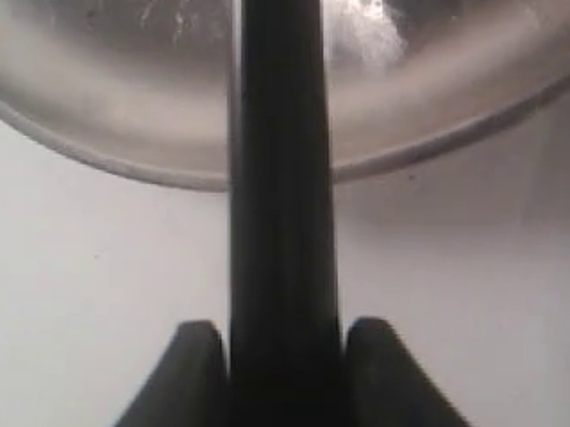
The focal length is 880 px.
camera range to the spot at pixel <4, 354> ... 0.215 m
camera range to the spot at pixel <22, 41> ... 0.191 m
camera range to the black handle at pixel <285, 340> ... 0.104 m
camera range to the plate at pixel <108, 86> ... 0.180 m
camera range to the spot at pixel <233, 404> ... 0.098 m
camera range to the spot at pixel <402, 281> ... 0.163 m
